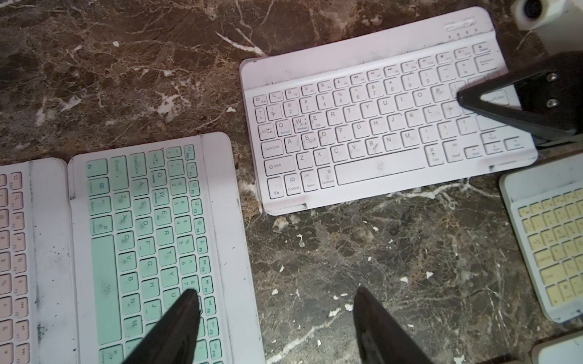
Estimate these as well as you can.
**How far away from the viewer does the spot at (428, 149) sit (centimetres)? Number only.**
27.6

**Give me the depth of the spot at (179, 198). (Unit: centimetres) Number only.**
22.6

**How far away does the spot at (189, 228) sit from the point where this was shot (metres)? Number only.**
0.225

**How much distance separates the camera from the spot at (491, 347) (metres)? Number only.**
0.276

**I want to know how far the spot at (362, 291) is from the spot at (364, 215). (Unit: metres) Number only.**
0.174

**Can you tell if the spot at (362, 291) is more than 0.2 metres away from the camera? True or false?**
false

